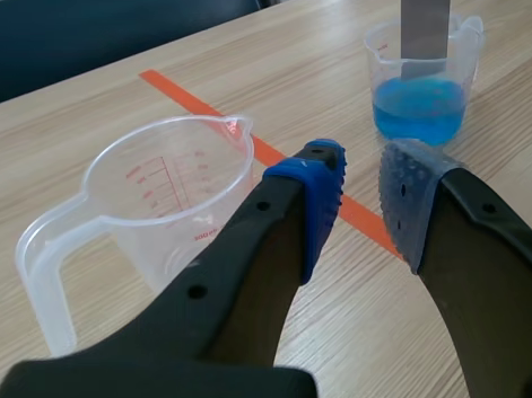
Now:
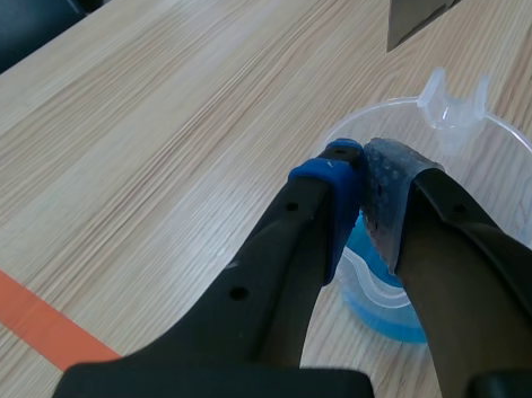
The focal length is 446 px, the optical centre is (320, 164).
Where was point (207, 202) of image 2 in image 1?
[311, 89]
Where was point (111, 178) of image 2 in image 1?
[261, 74]
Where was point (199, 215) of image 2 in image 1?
[305, 93]
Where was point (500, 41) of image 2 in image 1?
[529, 45]
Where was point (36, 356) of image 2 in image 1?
[209, 127]
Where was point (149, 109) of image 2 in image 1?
[290, 51]
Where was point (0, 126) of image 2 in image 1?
[206, 48]
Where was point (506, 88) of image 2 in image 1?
[519, 67]
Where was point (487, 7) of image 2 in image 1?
[530, 29]
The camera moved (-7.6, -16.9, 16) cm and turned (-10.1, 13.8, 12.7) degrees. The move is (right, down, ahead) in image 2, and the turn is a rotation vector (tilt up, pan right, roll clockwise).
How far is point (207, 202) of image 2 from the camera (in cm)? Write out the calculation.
In image 1: (311, 89)
Lens distortion: small
With the camera's turn undone = (311, 89) rotated by (10.1, -13.8, -12.7) degrees = (171, 17)
Parallax in y = 17 - 202 = -185 px
Pixels from centre = 17 - 164 = -147 px
Depth = (focal length * move down - pixels from centre * move ahead) / parallax = (446 * (-16.9) - (-147) * 16) / (-185) = (-7537.4 - (-2352)) / (-185) = -5185.4 / (-185) = 28.0 cm
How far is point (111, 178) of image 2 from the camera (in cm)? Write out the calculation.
In image 1: (261, 74)
Lens distortion: small
With the camera's turn undone = (261, 74) rotated by (10.1, -13.8, -12.7) degrees = (109, 9)
Parallax in y = 9 - 178 = -169 px
Pixels from centre = 9 - 164 = -155 px
Depth = (focal length * move down - pixels from centre * move ahead) / parallax = (446 * (-16.9) - (-155) * 16) / (-169) = (-7537.4 - (-2480)) / (-169) = -5057.4 / (-169) = 29.9 cm
